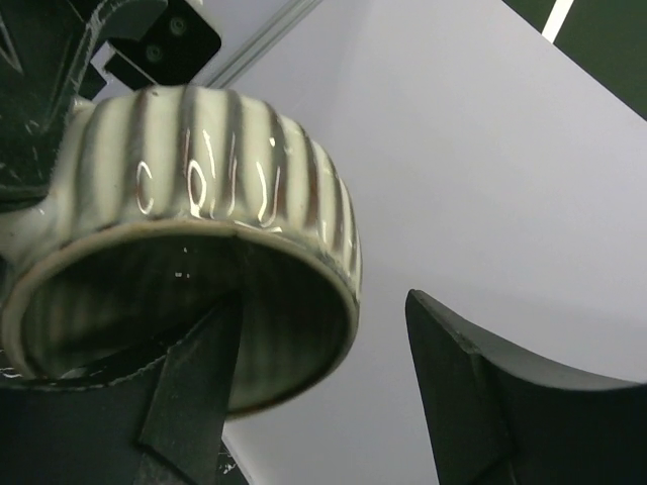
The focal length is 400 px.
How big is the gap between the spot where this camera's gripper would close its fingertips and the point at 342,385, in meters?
0.609

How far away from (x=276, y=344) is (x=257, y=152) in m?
0.078

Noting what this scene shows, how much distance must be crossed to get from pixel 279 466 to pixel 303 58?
806 millimetres

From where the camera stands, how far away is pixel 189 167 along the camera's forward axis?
8.3cm

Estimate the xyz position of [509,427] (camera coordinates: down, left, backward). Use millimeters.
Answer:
(30, -30, -65)

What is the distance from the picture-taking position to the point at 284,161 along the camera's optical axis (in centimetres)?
9.5

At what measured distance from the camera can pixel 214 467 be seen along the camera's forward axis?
0.370 ft

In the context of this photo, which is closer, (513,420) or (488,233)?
(513,420)

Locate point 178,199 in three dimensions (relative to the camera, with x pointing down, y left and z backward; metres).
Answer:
(-0.010, 0.030, -0.080)

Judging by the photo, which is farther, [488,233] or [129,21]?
[488,233]

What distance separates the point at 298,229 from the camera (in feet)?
0.297

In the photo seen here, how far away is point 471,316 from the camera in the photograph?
0.671 meters

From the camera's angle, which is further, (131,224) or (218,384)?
(218,384)

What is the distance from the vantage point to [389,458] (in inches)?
26.57

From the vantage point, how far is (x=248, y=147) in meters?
0.090

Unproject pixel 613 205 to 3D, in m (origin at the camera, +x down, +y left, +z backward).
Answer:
(-0.067, -0.464, -0.636)

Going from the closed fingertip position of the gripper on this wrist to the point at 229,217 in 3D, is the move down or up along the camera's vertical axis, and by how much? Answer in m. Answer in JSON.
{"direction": "up", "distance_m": 0.025}

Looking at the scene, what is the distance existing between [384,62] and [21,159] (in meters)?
0.800

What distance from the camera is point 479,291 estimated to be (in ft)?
2.209

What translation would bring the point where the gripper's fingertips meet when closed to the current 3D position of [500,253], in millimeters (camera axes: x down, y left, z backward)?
(-9, -298, -524)

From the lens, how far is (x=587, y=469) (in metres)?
0.051

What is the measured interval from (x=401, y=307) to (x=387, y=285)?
0.153 ft

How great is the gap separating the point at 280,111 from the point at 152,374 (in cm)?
80.9

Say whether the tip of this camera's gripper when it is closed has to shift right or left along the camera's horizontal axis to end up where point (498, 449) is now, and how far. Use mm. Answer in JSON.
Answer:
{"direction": "right", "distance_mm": 32}

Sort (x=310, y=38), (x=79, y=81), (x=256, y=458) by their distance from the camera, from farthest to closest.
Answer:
1. (x=310, y=38)
2. (x=256, y=458)
3. (x=79, y=81)

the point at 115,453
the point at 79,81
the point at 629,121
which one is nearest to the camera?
the point at 115,453

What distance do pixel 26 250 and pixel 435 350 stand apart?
0.325 feet
